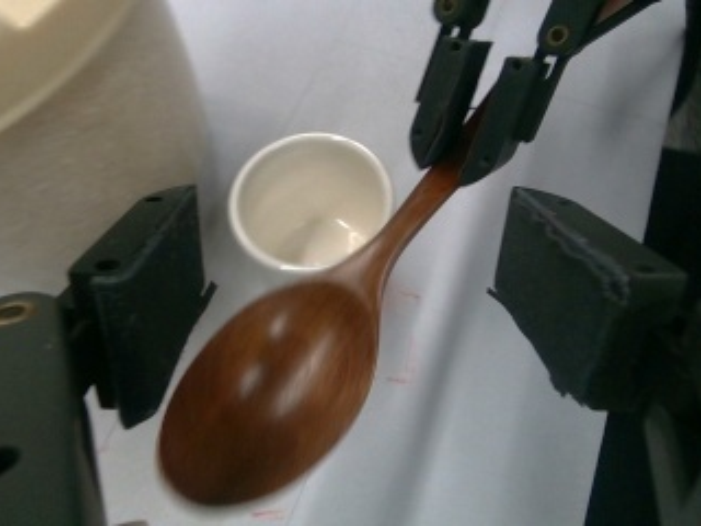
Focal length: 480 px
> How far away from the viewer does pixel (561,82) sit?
About 286 millimeters from the camera.
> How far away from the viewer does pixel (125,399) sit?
About 82 millimeters from the camera.
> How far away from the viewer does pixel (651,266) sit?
About 78 millimeters from the camera.
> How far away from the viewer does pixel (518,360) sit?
About 220 millimeters from the camera.
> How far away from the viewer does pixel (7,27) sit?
About 114 millimeters from the camera.
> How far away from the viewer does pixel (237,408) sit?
About 102 millimeters from the camera.
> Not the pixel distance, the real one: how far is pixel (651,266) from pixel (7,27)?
roughly 153 millimeters
